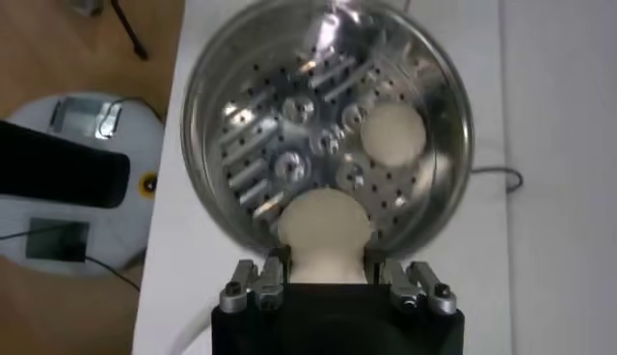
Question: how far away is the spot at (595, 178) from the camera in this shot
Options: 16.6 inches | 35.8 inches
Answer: 16.6 inches

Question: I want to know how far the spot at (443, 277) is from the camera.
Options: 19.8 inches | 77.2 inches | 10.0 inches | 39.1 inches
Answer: 19.8 inches

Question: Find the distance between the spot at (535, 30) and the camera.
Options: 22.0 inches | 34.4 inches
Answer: 22.0 inches

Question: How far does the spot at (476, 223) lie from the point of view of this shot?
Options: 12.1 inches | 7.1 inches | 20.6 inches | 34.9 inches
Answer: 20.6 inches

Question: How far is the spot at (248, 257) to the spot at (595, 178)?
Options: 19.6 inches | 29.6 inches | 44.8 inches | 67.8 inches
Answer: 19.6 inches

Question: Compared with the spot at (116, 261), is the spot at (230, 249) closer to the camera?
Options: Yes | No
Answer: Yes

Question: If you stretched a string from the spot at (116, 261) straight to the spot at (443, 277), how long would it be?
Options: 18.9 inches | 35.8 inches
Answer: 35.8 inches

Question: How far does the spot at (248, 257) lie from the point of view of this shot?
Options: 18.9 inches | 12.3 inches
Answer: 18.9 inches

